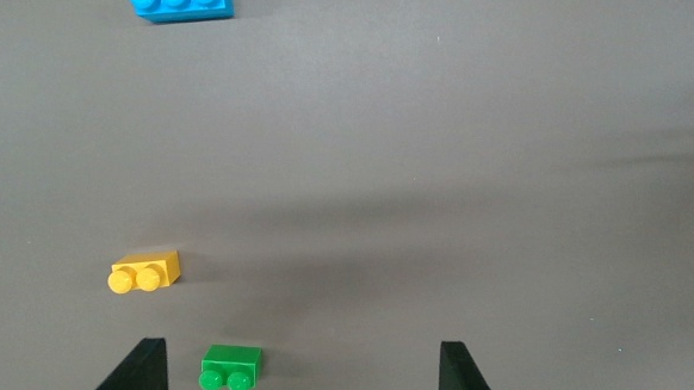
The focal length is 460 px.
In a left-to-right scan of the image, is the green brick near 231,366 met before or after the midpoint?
before
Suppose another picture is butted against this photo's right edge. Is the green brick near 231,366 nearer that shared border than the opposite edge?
no
